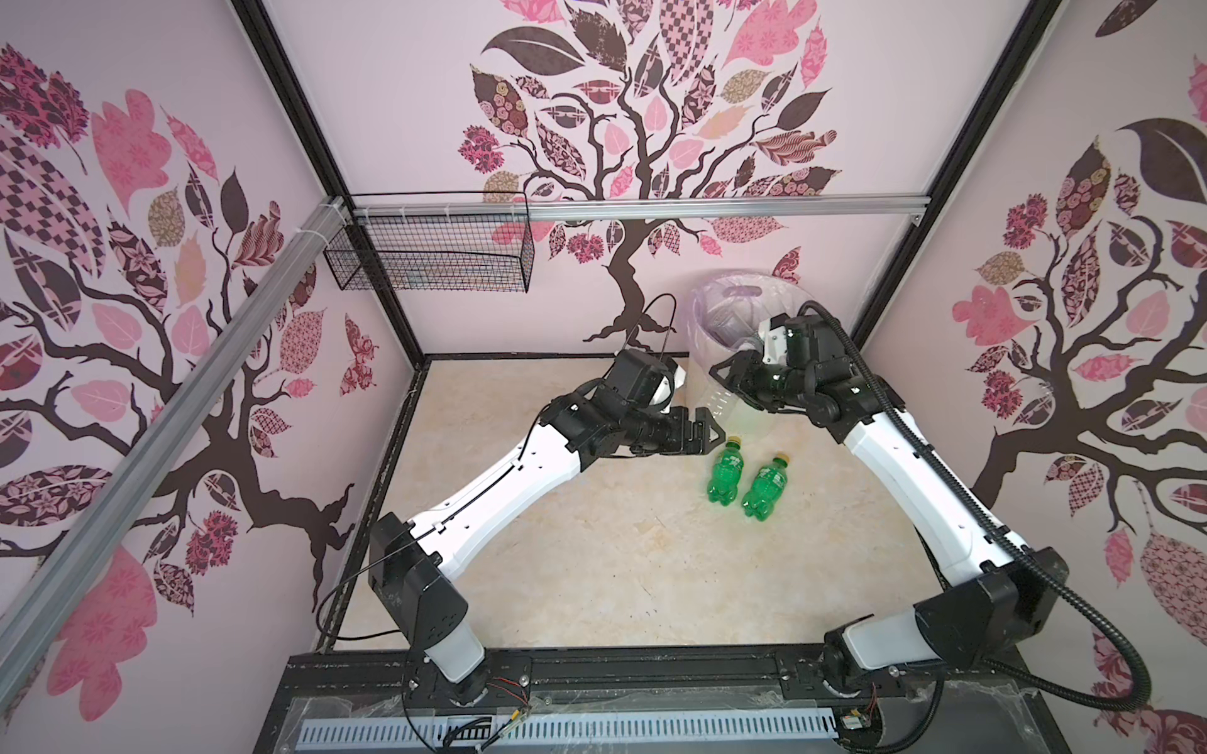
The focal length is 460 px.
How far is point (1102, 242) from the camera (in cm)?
63.4
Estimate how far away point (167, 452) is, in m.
0.537
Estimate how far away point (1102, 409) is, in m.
0.636
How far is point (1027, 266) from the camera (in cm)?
74.8
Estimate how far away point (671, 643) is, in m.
0.796
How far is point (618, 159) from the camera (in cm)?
88.8
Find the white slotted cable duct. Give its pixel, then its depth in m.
(608, 728), 0.711 m
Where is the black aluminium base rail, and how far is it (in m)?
(1008, 686), 0.741 m
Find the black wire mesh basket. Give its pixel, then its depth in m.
(470, 234), 0.950 m
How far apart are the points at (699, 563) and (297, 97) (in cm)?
108.3
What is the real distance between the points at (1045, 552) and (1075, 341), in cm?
44.1
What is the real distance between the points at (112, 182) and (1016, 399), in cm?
129.2
